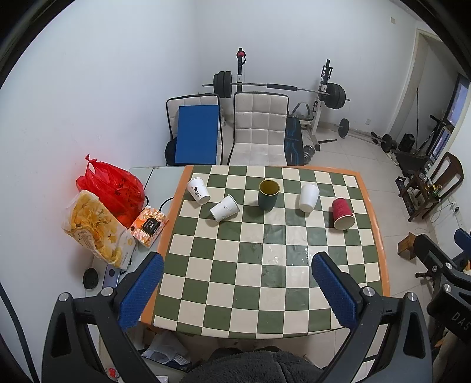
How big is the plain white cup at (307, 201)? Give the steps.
Actual span ≈ 11.8 cm
Edge pixels: (305, 213), (312, 183)
Span in pixels = sqrt((312 - 305)^2 + (213 - 183)^2) = 31 px
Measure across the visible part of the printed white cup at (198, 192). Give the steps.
Actual span ≈ 10.9 cm
Edge pixels: (192, 179), (204, 204)
Span in pixels = sqrt((204 - 192)^2 + (204 - 179)^2) = 28 px
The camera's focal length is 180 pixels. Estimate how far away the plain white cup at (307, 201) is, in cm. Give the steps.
Depth = focal length * actual span / span in pixels = 180 * 11.8 / 31 = 68.5 cm
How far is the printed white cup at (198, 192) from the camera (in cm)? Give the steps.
Depth = focal length * actual span / span in pixels = 180 * 10.9 / 28 = 70.1 cm
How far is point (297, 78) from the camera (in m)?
1.82
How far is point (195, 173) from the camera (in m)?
0.81
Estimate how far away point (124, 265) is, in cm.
51.2
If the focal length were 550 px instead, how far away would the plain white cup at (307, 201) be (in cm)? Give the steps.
Depth = focal length * actual span / span in pixels = 550 * 11.8 / 31 = 209.4 cm
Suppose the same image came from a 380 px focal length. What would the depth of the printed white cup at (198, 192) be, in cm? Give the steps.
Depth = focal length * actual span / span in pixels = 380 * 10.9 / 28 = 147.9 cm
